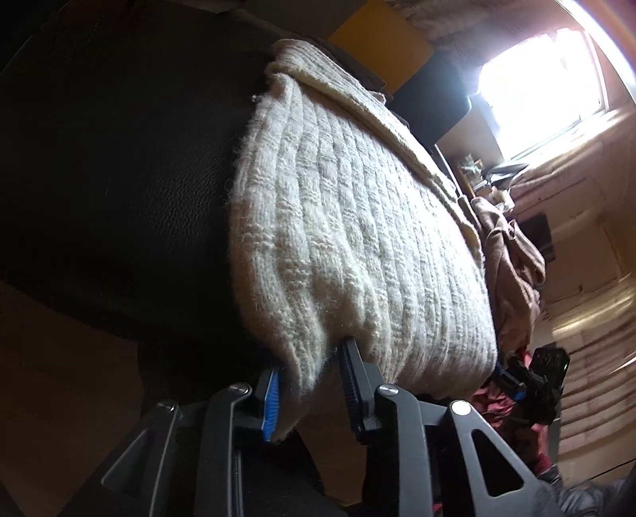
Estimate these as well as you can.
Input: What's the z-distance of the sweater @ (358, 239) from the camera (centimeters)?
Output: 14.2 cm.
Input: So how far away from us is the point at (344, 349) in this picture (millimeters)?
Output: 104 mm.
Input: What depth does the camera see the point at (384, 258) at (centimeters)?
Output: 15.1 cm.
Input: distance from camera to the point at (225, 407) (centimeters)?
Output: 6.6 cm.
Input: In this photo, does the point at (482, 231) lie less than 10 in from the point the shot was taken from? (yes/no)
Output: No.
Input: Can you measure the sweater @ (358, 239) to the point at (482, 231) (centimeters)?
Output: 55.5 cm.
